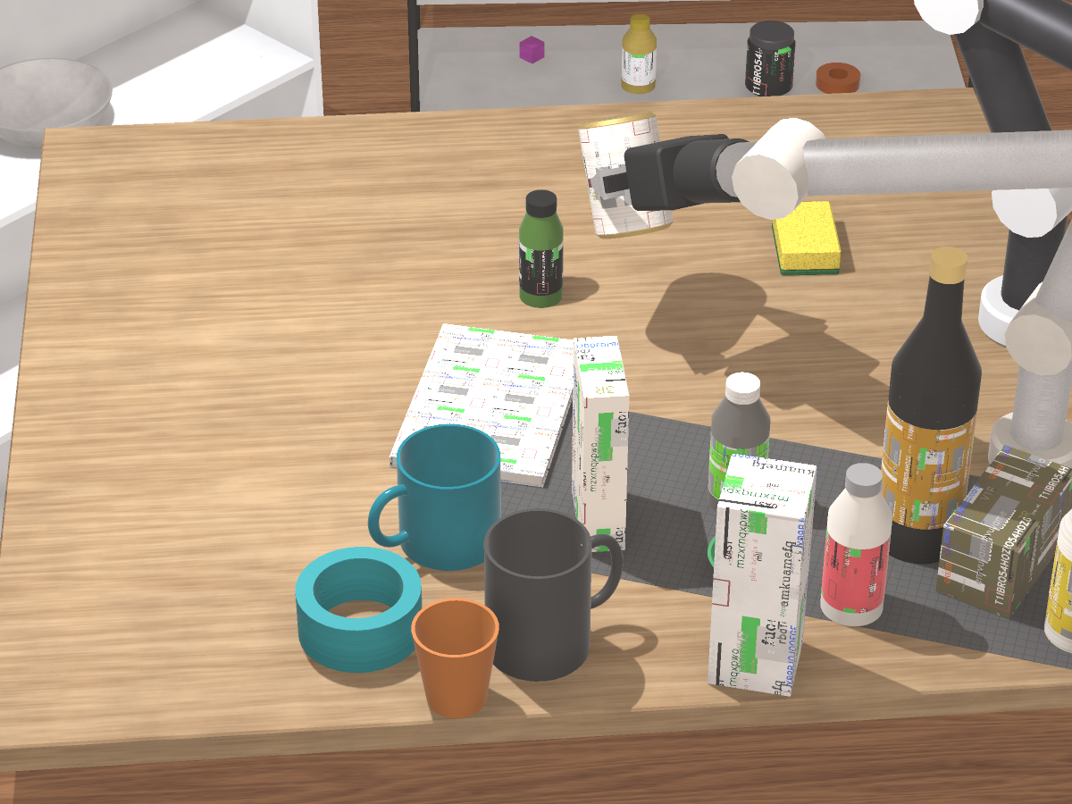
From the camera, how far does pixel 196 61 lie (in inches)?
126.86

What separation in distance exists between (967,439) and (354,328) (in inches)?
25.75

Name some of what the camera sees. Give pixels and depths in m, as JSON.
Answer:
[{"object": "mug", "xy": [543, 591], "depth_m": 2.220}]

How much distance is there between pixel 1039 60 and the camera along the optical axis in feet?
14.19

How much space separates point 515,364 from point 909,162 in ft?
1.60

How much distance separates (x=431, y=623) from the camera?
2.25 m

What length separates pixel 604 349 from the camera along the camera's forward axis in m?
2.36

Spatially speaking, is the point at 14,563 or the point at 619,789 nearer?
the point at 14,563

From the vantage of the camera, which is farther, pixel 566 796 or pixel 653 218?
pixel 566 796

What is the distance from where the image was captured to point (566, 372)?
2.60 meters

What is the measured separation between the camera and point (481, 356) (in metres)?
2.62

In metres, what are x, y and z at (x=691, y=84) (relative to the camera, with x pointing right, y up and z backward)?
(0.242, 0.493, -4.245)

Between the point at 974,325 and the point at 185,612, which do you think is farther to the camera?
the point at 974,325

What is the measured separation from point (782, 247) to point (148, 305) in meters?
0.63

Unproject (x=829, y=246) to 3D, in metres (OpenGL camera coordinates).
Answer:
(0.294, 0.156, -2.735)

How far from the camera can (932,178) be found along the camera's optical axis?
7.512 feet

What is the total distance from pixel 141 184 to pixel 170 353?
0.996 ft

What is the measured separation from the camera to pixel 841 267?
2.76 meters
